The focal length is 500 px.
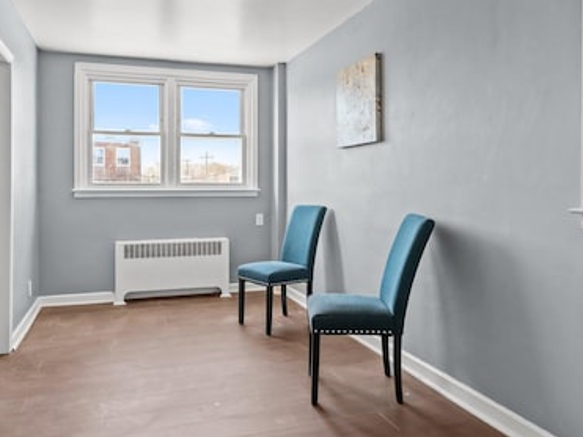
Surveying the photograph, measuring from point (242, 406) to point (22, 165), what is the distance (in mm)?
2566

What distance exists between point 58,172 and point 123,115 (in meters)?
0.84

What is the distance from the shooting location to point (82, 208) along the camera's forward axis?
4823mm

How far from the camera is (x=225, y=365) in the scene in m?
3.21

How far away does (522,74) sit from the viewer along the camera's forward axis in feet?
7.38

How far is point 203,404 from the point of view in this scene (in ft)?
8.74

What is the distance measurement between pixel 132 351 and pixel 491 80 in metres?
2.79

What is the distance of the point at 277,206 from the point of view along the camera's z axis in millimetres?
5318

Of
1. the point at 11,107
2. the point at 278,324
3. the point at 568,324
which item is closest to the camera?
the point at 568,324

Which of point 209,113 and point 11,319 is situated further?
point 209,113

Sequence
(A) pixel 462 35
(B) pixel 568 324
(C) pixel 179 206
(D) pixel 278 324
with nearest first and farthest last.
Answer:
1. (B) pixel 568 324
2. (A) pixel 462 35
3. (D) pixel 278 324
4. (C) pixel 179 206

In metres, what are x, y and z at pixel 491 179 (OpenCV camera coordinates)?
(0.97, -0.19, 2.47)

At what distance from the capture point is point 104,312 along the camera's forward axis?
4528 mm

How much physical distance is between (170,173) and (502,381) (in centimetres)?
371

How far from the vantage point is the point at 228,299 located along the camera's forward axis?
16.4ft

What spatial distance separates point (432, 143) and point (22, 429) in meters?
2.55

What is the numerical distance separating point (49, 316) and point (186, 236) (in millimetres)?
1451

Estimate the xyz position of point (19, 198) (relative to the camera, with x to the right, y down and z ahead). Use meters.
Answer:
(-2.03, -0.15, 3.67)

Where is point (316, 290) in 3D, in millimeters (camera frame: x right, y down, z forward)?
(216, 623, 4521)

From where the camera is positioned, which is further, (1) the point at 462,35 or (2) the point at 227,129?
(2) the point at 227,129

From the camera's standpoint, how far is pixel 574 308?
2072 mm

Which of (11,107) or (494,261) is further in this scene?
(11,107)

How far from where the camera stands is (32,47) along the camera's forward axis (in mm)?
4216
